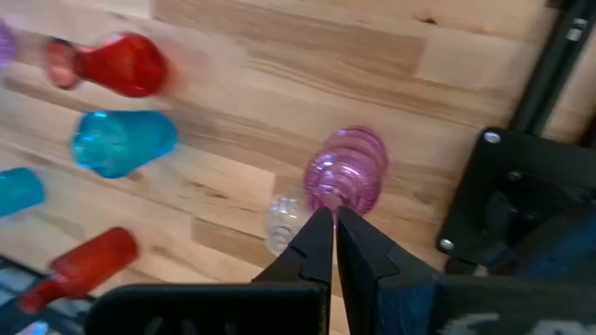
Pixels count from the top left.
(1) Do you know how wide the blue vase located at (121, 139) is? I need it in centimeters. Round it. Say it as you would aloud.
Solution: Seven centimetres.
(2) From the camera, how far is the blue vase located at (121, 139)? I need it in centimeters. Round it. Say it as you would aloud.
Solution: Thirty centimetres.
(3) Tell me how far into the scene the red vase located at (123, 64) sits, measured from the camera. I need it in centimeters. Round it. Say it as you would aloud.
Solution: Thirty centimetres.
